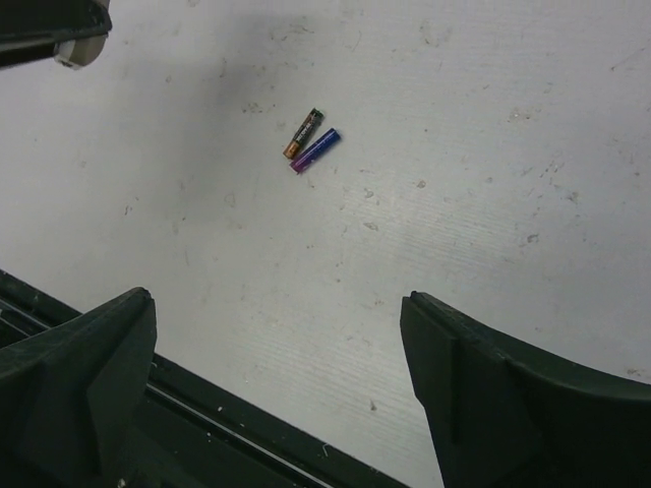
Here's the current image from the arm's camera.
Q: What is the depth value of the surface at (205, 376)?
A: around 35.2 centimeters
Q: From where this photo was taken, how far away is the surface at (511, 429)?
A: around 8.2 centimeters
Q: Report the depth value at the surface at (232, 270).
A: around 35.6 centimeters
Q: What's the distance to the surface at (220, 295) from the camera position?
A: around 35.7 centimeters
